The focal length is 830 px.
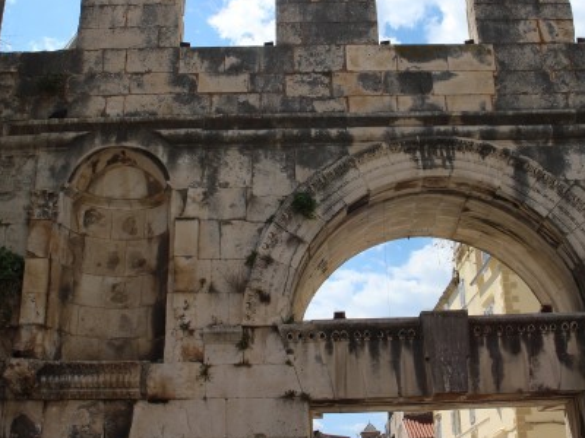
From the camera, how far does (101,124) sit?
9221 millimetres

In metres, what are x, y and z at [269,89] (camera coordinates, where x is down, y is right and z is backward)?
(-1.49, -0.26, -9.41)

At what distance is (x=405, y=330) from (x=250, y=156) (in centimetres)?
252

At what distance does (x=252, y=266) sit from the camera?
864 centimetres

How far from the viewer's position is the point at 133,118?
9.22m

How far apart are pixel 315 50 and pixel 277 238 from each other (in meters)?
2.39

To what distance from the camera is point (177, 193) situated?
9.00m

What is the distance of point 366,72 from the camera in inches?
374

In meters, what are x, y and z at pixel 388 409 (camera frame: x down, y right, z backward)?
(2.14, 1.08, -9.42)

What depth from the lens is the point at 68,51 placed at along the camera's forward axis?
31.7ft

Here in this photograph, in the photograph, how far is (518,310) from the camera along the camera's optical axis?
54.7 feet

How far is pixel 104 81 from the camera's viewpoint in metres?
9.50

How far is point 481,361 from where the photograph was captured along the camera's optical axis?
859 cm

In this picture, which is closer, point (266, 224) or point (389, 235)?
point (266, 224)

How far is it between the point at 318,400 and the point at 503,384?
192cm

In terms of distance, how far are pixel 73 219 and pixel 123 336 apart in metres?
1.43

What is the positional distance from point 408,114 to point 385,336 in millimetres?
2493

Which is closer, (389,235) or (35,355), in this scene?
(35,355)

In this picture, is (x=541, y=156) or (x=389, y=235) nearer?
(x=541, y=156)

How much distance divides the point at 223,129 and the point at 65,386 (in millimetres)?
3162

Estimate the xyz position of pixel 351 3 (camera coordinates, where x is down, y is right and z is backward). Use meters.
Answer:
(-2.60, 0.71, -9.80)
